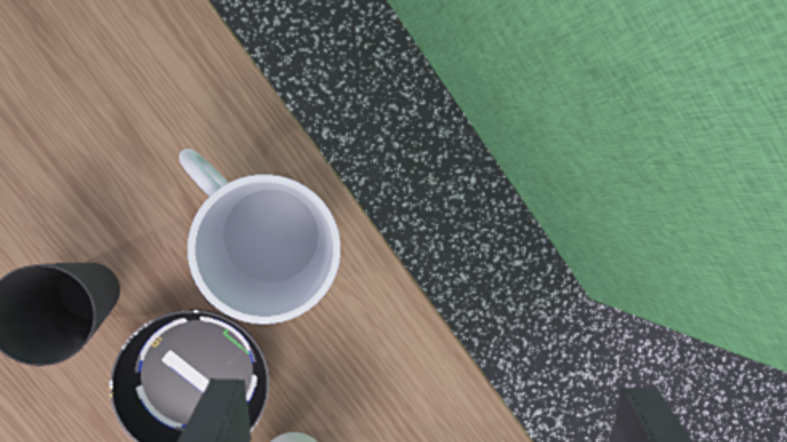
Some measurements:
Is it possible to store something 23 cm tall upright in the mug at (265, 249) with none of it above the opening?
No
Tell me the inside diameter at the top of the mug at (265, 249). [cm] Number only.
8
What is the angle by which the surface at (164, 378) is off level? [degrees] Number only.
0
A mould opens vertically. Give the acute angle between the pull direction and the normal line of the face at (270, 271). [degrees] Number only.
0
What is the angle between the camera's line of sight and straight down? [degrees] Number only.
10
